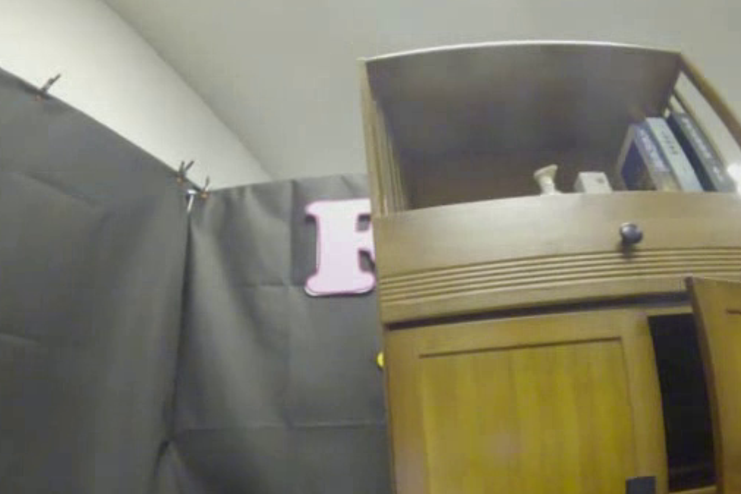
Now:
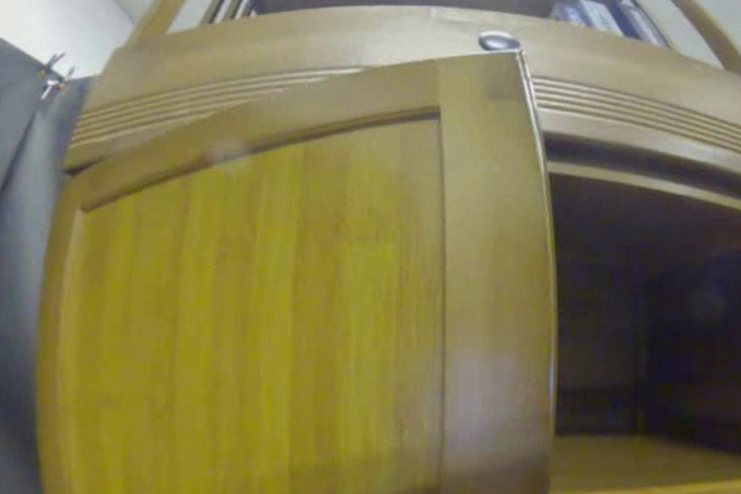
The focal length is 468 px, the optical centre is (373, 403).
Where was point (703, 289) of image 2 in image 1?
hidden
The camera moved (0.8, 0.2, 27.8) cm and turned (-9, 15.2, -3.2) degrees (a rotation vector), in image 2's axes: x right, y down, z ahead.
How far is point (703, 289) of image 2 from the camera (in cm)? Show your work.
Match in image 1: hidden, so can't triangulate
Estimated depth ~ 42.9 cm
